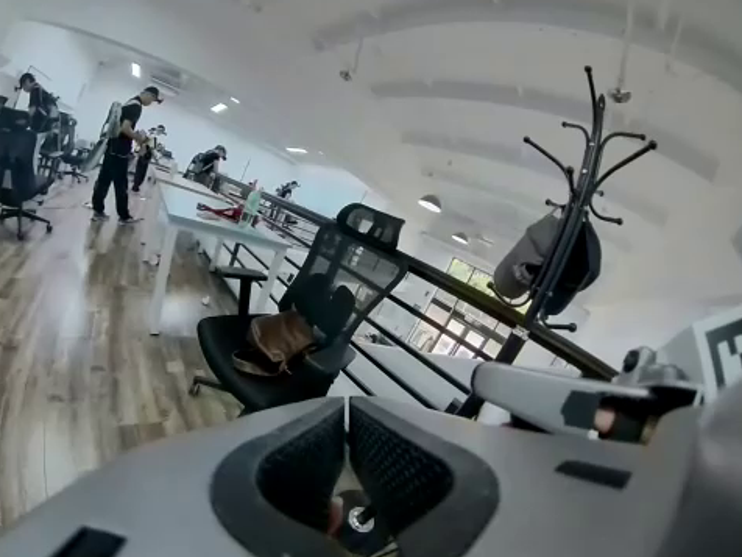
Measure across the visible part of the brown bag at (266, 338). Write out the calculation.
True span ≈ 20.9 cm
Edges: (251, 322), (288, 362)
Span in the image = √((288 − 251)² + (362 − 322)²) = 54 px
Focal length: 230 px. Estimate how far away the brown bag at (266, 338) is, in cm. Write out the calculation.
Distance = focal length × true span / span in the image = 230 × 20.9 / 54 = 89.0 cm
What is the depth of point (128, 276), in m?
1.52
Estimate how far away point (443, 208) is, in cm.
494.2
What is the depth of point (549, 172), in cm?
300.7
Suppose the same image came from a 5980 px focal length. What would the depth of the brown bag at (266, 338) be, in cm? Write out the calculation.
Distance = focal length × true span / span in the image = 5980 × 20.9 / 54 = 2314.5 cm
